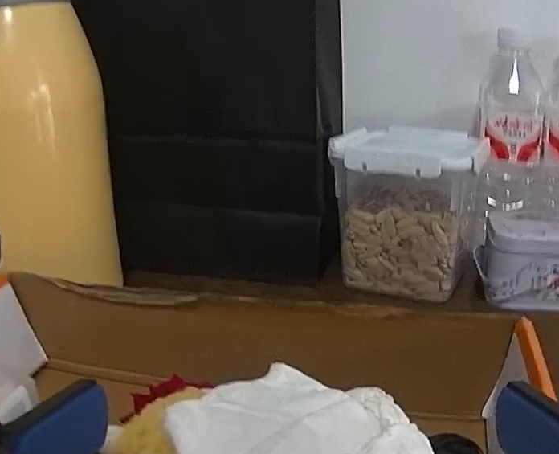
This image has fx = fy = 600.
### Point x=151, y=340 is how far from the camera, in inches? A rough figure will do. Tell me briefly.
The estimated depth of point x=151, y=340 from the camera is 14 in.

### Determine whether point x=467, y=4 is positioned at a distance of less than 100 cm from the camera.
Yes

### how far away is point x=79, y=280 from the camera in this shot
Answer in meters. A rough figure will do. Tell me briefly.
The distance between the lens and point x=79, y=280 is 0.46 m.

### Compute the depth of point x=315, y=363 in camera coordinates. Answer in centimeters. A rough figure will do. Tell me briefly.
Measured from the camera, point x=315, y=363 is 33 cm away.

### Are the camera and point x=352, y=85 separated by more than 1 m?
No

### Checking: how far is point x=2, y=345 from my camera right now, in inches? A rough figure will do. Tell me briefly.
The depth of point x=2, y=345 is 14 in.

